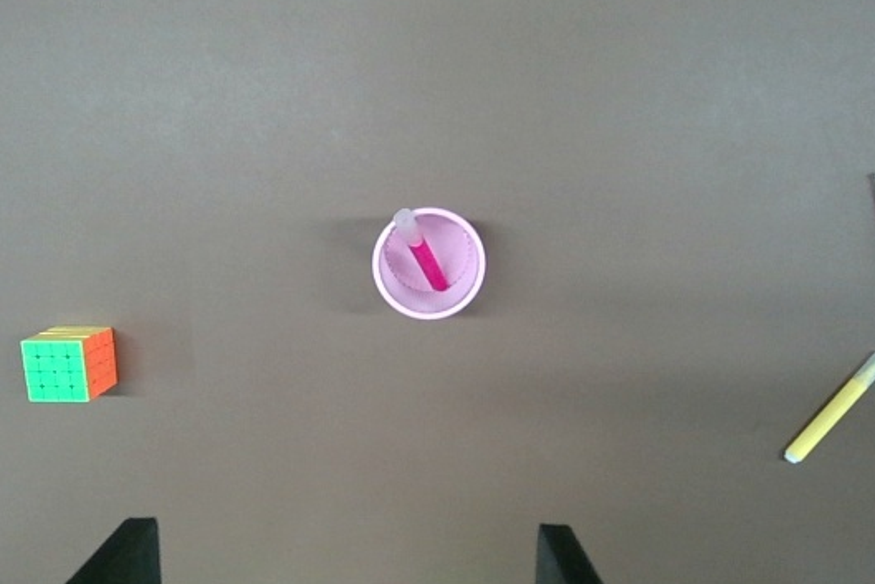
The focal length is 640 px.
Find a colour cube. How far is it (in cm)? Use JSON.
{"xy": [70, 361], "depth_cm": 58.8}
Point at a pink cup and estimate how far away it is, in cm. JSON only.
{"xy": [440, 303], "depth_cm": 55.0}
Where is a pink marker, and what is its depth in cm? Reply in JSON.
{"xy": [407, 225], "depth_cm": 49.7}
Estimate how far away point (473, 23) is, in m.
0.562
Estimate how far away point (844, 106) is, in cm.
56.0
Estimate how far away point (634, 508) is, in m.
0.651
